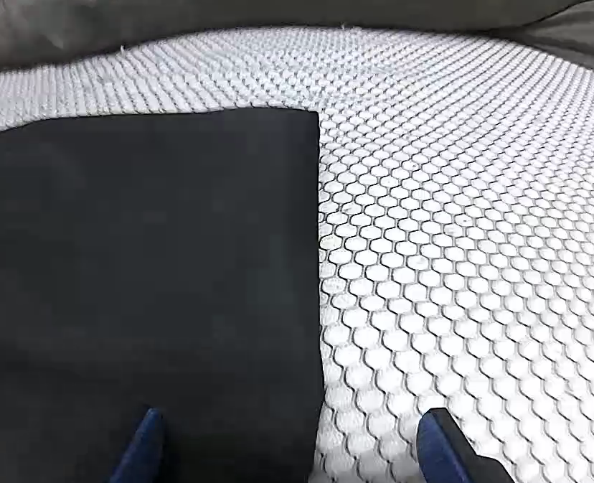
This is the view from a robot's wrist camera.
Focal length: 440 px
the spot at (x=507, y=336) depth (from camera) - 6.4 in
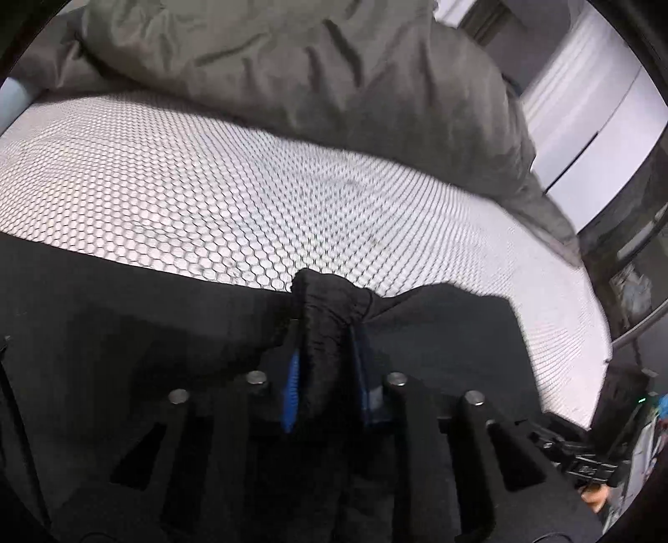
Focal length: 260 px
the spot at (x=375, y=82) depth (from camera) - 11.6 in
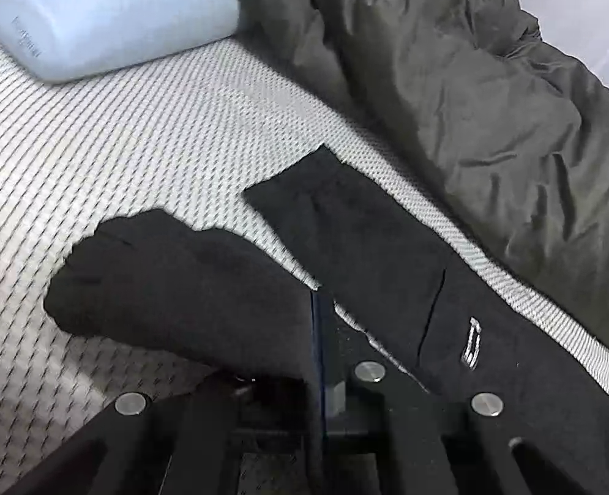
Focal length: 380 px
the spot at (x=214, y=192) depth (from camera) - 12.4 in
